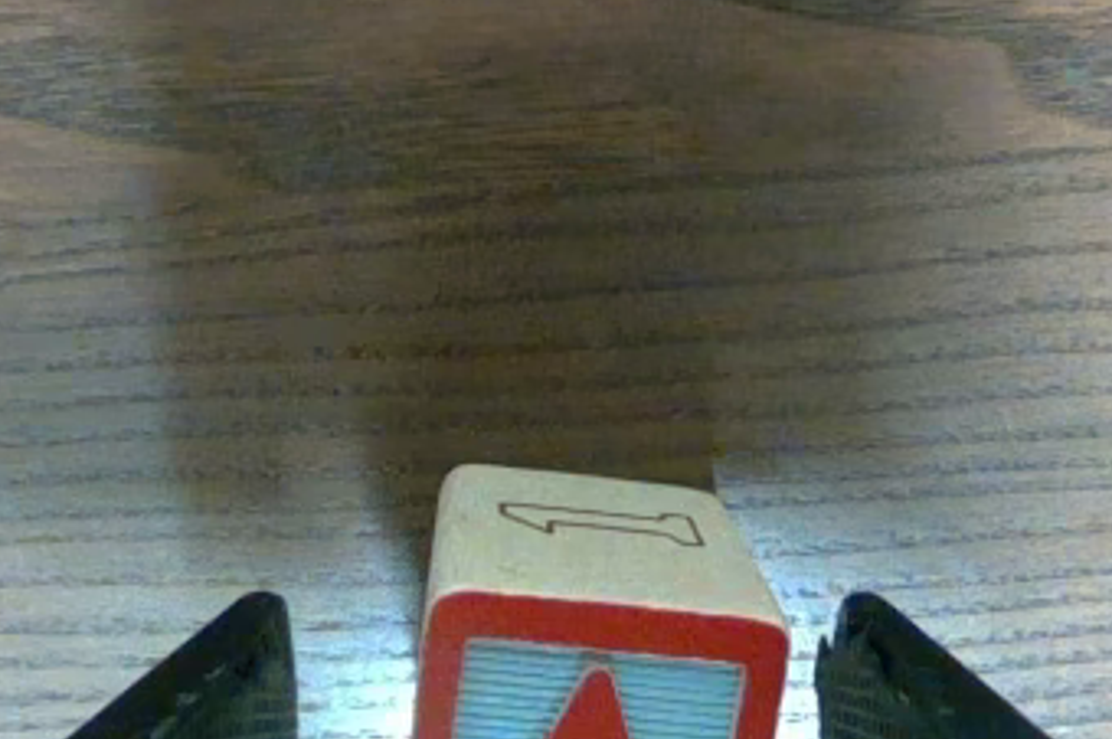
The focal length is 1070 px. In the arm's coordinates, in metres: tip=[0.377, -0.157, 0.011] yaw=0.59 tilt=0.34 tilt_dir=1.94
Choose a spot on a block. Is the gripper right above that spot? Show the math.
Block: pixel (603, 639)
Where the gripper would land: (540, 657)
Gap right in the image ≈ 0.004 m
Gap up in the image ≈ 0.007 m
Image right, in the arm's axes = (cos(yaw), sin(yaw)) = (cos(0.59), sin(0.59)) = (0.831, 0.556)
Image up, in the arm's axes = (-sin(yaw), cos(yaw)) = (-0.556, 0.831)
Move = gap right × image right + gap up × image up = 0.004 × (0.831, 0.556) + 0.007 × (-0.556, 0.831) = (-0.001, 0.008) m
Target = tip + move = (0.377, -0.157) + (-0.001, 0.008) = (0.376, -0.149) m
Length of the move = √((-0.001)² + 0.008²) = 0.008 m
Lined up (within 0.02 m)? 0.008 < 0.02, so yes
